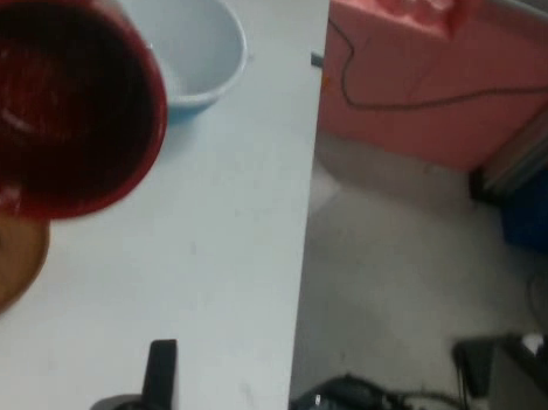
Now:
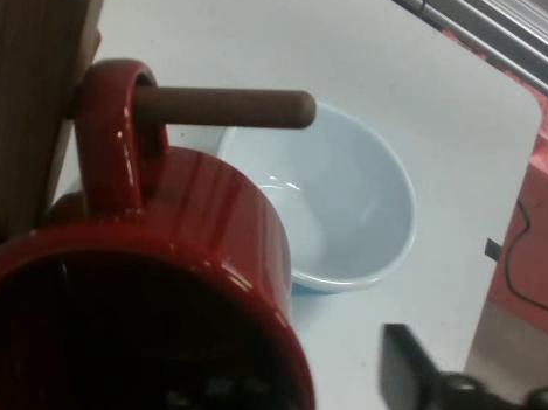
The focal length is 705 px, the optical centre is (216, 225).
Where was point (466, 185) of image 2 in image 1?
[285, 15]
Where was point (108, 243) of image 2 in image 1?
out of view
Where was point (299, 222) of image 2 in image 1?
hidden
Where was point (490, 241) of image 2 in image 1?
[313, 54]
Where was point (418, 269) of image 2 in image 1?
[262, 87]
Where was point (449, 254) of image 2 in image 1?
[283, 70]
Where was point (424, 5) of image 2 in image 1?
out of view
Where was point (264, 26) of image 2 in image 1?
out of view
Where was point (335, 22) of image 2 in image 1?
out of view
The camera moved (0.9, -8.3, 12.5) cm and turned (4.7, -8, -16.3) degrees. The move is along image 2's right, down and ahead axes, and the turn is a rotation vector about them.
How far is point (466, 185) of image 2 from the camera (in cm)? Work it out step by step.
Match in image 1: (285, 15)
Lens distortion: small
Corrected for the turn = (285, 15) rotated by (-4.7, 8, 16.3) degrees = (432, 113)
Shift in y = 113 - 185 = -72 px
Pixels from centre = 113 - 225 = -112 px
Depth = (focal length * move down - pixels from centre * move ahead) / shift = (705 * (-8.3) - (-112) * 12.5) / (-72) = (-5851.5 - (-1400)) / (-72) = -4451.5 / (-72) = 61.8 cm
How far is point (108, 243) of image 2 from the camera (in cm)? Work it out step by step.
Match in image 1: out of view, so can't triangulate
Depth by eye ~ 15.9 cm
